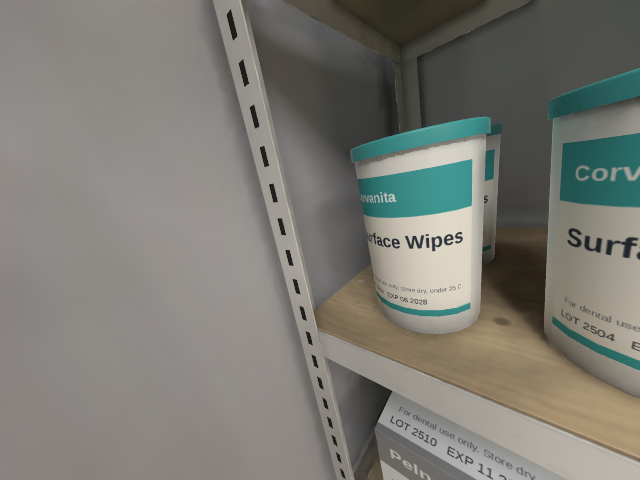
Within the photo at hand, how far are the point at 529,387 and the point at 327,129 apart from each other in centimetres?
40.8

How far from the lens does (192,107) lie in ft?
0.777

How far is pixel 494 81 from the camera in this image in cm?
44.0

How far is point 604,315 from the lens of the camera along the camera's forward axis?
150 millimetres

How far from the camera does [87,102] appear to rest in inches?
7.10

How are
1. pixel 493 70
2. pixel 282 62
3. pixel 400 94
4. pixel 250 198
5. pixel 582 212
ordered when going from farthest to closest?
pixel 400 94
pixel 493 70
pixel 282 62
pixel 250 198
pixel 582 212

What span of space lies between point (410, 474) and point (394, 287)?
0.946 feet

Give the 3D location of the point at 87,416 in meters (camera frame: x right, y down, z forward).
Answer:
(-0.193, 0.146, 0.187)

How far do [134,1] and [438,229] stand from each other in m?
0.336

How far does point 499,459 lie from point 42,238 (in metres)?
0.508

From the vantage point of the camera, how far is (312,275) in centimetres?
38.3

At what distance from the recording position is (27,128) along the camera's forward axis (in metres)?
0.159

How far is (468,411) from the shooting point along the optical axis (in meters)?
0.181

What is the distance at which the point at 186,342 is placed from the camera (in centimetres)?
24.1

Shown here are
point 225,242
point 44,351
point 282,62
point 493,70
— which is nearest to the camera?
point 44,351

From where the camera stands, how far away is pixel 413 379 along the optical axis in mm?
207

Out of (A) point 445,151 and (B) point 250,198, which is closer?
(A) point 445,151

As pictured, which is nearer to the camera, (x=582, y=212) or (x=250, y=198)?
(x=582, y=212)

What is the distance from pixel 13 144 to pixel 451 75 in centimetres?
65.1

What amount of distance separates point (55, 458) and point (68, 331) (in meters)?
0.098

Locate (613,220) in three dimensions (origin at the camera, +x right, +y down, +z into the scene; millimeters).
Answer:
(175, -12, 135)

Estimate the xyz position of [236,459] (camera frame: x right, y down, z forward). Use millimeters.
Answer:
(-107, 282, 290)

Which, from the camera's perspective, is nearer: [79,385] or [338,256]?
[79,385]
